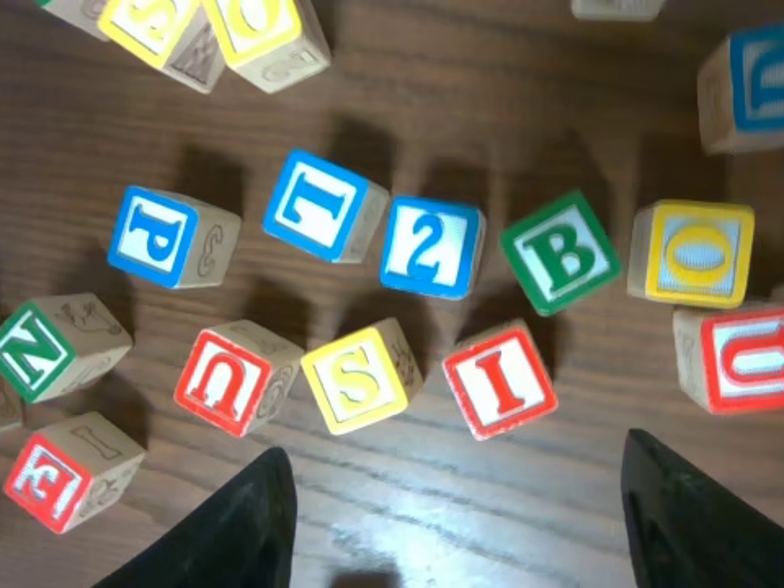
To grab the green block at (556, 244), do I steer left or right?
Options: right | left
right
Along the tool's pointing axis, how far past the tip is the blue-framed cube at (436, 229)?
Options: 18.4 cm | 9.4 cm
9.4 cm
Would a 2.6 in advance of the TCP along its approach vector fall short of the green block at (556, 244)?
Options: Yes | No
Yes
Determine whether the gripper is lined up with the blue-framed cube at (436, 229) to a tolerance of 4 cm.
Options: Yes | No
Yes
